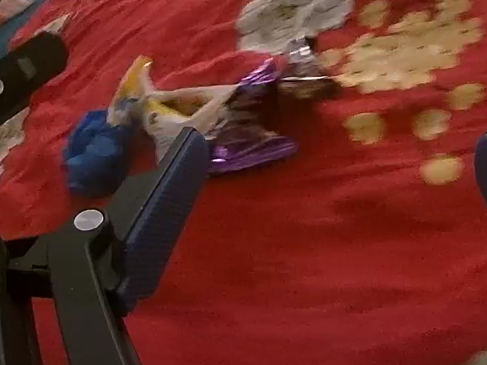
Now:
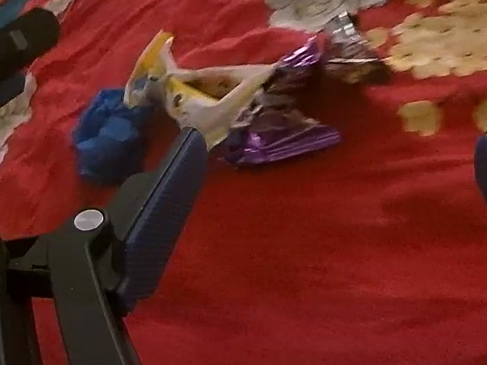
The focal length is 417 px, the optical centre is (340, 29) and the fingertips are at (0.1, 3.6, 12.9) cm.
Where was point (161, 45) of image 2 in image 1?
[140, 69]
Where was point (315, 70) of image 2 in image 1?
[271, 88]
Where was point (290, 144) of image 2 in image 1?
[251, 154]
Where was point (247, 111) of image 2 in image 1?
[214, 126]
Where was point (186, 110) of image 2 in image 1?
[161, 126]
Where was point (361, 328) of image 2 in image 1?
[310, 316]
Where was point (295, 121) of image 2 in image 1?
[255, 134]
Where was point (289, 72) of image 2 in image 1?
[248, 90]
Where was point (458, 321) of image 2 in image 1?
[392, 308]
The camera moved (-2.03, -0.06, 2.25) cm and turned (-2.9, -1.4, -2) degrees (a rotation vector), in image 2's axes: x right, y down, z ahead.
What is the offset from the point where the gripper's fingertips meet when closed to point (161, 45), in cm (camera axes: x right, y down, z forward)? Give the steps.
Same point in image 1: (140, 69)
Lens distortion: too large to triangulate
Depth ≈ 25.8 cm
Right of the camera ≈ -11.9 cm
Down from the camera ≈ 1.1 cm
From the fingertips = (right, down, depth) - fingertips = (-11.9, 1.1, 25.8) - (0.1, 3.6, 12.9) = (-12.0, -2.5, 12.9) cm
Would the fingertips close on that exact spot? no
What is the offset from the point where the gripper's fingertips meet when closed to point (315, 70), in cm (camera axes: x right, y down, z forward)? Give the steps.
Same point in image 1: (271, 88)
Lens distortion: small
Corrected for the turn = (271, 88) rotated by (2.9, 1.4, 2) degrees = (280, 64)
Parallax in x = 280 - 315 = -35 px
Pixels from centre = 280 - 340 = -60 px
Depth = (focal length · move right - pixels from centre · move ahead) / parallax = (417 · (-2.03) - (-60) · 2.25) / (-35) = (-846.51 - (-135)) / (-35) = -711.51 / (-35) = 20.3 cm
Right of the camera = (x - centre x) · depth / focal length = (315 - 340) · 20.3 / 417 = -1.2 cm
Down from the camera = (y - centre y) · depth / focal length = (70 - 29) · 20.3 / 417 = 2.0 cm
From the fingertips = (right, down, depth) - fingertips = (-1.2, 2.0, 20.3) - (0.1, 3.6, 12.9) = (-1.3, -1.6, 7.4) cm
Would the fingertips close on that exact spot? no
